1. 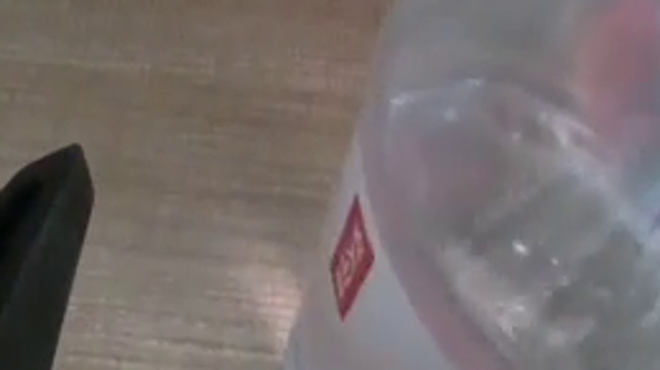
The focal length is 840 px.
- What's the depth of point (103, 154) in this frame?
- 218 millimetres, roughly.
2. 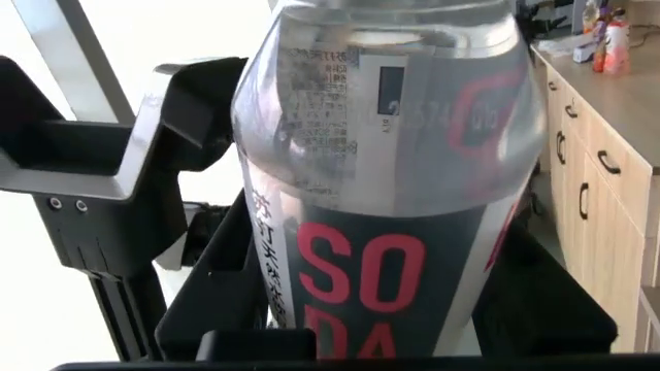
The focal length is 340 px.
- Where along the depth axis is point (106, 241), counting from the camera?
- Around 219 millimetres.
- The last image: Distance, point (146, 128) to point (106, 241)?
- It's about 103 millimetres.
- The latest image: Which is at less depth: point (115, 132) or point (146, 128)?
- That would be point (146, 128).
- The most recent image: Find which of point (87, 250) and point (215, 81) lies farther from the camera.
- Point (87, 250) sits farther back.
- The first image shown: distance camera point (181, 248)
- Around 208 millimetres.
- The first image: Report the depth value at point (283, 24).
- It's about 247 millimetres away.
